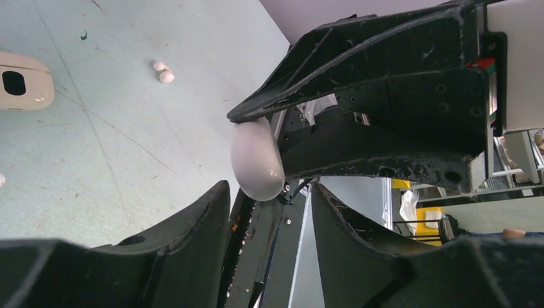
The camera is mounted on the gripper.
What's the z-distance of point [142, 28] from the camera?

It's 13.2 inches away.

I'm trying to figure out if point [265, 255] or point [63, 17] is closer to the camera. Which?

That's point [63, 17].

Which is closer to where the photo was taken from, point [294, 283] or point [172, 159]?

Closer: point [172, 159]

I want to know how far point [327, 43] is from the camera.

About 6.3 inches from the camera.

